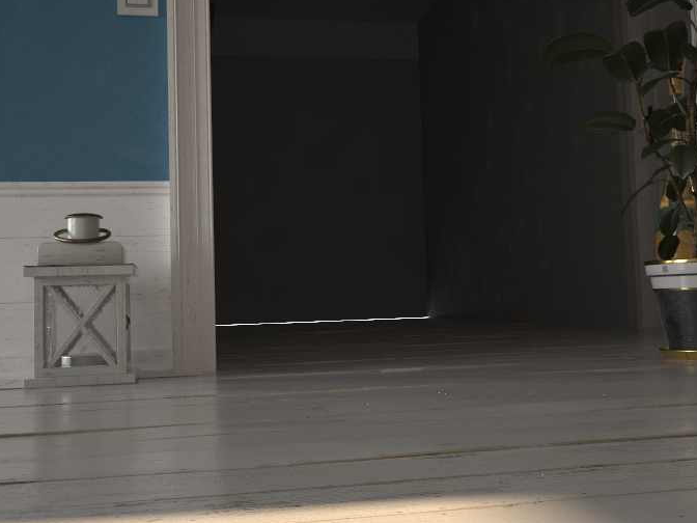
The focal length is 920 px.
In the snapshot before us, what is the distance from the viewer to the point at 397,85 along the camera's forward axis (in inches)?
364

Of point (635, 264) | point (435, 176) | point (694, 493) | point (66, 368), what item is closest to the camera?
point (694, 493)

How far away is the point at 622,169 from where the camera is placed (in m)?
4.86

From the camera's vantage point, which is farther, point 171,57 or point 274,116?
point 274,116

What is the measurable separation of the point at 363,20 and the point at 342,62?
48cm

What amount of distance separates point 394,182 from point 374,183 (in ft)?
0.67

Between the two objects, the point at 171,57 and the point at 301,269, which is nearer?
the point at 171,57

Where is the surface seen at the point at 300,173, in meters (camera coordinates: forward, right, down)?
(9.05, -0.47, -0.86)

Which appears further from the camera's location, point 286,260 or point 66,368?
point 286,260

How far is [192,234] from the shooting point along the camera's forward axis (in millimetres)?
2890

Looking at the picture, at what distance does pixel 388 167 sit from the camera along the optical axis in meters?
9.19

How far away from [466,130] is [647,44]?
4939 millimetres

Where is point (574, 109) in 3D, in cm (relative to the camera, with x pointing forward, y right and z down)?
(546, 136, -92)

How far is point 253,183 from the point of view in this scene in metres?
8.98

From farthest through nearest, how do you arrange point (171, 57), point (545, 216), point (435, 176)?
point (435, 176) > point (545, 216) > point (171, 57)

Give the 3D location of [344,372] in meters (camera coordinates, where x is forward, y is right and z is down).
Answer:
(2.65, -0.01, 0.32)

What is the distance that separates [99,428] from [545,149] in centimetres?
475

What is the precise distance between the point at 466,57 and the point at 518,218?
183cm

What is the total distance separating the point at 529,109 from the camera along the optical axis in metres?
6.20

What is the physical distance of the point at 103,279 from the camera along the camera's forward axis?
2556 millimetres

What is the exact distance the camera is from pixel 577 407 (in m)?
1.65

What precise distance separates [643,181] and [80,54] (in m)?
3.08

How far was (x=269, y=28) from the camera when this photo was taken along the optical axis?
9.07 meters
